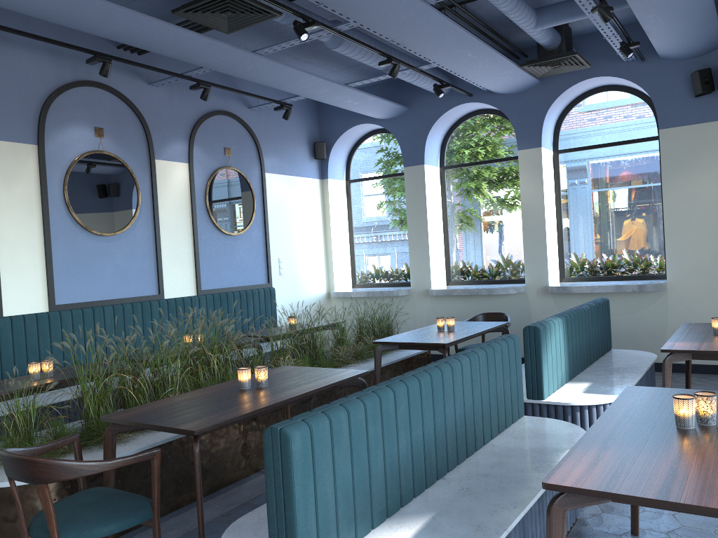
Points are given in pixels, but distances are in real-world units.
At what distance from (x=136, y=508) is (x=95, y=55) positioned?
4.37 metres

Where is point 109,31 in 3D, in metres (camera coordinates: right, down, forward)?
(-1.97, -1.88, 4.91)

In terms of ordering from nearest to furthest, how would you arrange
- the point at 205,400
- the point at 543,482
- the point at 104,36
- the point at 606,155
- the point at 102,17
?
the point at 543,482, the point at 205,400, the point at 102,17, the point at 104,36, the point at 606,155

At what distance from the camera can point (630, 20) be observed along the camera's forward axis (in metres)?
6.85

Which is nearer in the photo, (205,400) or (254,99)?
(205,400)

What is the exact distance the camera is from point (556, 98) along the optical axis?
24.3 feet

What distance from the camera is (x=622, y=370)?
16.3 feet

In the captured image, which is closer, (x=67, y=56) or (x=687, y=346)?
(x=687, y=346)

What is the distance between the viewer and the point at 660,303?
272 inches

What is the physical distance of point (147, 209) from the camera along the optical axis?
21.9 ft

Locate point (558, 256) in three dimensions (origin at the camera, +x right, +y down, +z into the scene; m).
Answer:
(2.56, -0.17, 7.97)

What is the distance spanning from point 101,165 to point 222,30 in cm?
199

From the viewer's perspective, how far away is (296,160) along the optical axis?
8845 mm

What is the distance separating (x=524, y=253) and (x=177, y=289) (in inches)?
165

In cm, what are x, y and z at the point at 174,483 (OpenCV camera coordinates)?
(-112, 130, 377)

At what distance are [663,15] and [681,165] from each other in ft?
6.51

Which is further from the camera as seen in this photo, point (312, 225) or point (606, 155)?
point (312, 225)

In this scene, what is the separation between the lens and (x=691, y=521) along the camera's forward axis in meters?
3.23

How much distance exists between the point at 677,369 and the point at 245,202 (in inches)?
214

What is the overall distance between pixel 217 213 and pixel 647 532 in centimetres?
576

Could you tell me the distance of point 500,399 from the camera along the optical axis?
11.4ft

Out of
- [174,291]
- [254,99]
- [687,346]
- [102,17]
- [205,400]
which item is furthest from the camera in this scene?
[254,99]

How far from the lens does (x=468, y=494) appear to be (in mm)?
2614
